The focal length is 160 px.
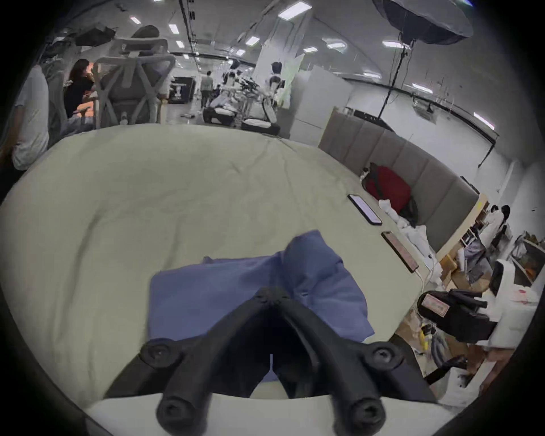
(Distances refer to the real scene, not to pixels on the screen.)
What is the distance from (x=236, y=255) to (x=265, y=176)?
29.8 cm

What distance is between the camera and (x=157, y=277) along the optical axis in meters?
0.15

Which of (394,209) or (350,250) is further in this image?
(394,209)

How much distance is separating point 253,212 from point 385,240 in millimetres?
406

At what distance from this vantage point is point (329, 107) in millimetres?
2625

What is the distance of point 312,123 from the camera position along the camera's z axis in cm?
281.7

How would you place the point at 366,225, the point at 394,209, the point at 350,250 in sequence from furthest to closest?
1. the point at 394,209
2. the point at 366,225
3. the point at 350,250

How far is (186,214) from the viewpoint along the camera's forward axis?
0.844 feet

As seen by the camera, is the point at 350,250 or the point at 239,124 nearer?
the point at 350,250

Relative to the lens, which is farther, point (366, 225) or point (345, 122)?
point (345, 122)

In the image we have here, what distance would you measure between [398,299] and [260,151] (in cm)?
69.1

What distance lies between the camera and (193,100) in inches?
195.87

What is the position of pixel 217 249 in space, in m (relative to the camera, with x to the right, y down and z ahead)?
(-0.082, 0.046, 0.226)

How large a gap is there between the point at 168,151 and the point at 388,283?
70.9cm

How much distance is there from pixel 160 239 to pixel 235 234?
0.12m

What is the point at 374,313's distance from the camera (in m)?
0.21

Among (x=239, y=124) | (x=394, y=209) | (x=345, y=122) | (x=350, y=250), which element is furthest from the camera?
(x=239, y=124)

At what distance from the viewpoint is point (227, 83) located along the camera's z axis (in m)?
2.45

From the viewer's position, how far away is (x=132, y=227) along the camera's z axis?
0.19m

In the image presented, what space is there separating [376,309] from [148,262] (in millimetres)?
370

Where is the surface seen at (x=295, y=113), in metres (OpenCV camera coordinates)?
(0.434, -2.027, 2.691)

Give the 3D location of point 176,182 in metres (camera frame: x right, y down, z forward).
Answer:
(-0.217, -0.081, 0.318)

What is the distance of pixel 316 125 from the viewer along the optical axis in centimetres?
286.3
